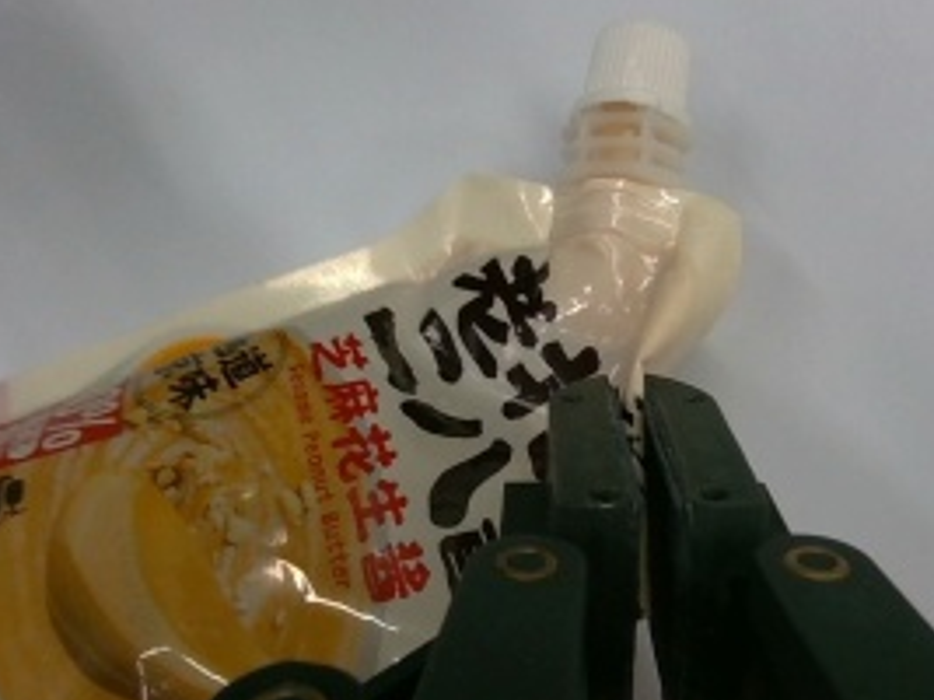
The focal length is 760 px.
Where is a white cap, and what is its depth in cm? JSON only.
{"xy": [638, 54], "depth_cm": 10.8}
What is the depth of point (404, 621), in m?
0.104
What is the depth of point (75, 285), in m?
0.142
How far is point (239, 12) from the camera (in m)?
0.162
